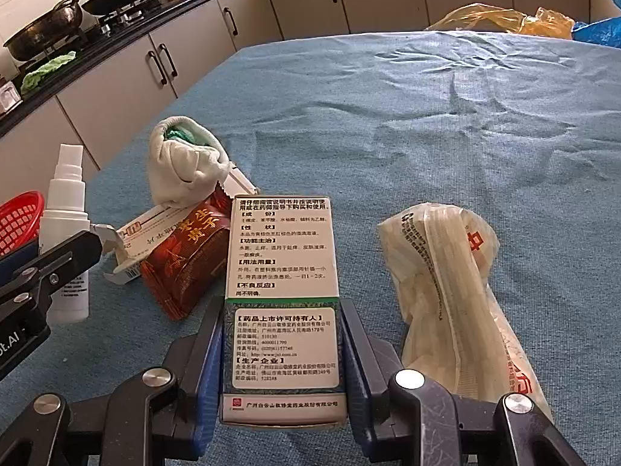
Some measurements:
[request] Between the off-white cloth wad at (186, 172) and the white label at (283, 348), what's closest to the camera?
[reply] The white label
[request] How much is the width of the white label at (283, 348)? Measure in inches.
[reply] 1.1 inches
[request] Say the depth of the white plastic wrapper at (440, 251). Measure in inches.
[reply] 5.5 inches
